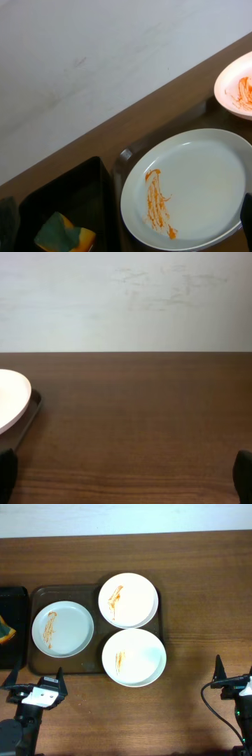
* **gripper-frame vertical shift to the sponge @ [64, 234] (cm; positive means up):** -20.6
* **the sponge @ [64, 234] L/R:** left
